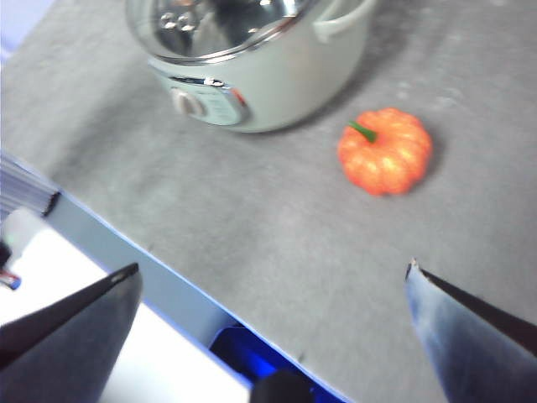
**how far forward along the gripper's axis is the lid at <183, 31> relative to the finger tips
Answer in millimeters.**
406 mm

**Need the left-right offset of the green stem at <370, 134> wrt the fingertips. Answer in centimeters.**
8.8 cm to the right

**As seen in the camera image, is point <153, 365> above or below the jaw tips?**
below

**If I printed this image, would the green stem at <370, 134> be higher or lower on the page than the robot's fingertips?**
higher

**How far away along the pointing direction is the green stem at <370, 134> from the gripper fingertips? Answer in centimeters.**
22.9 cm

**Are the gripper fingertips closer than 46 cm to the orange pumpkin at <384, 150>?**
yes

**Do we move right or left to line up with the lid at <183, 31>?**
left

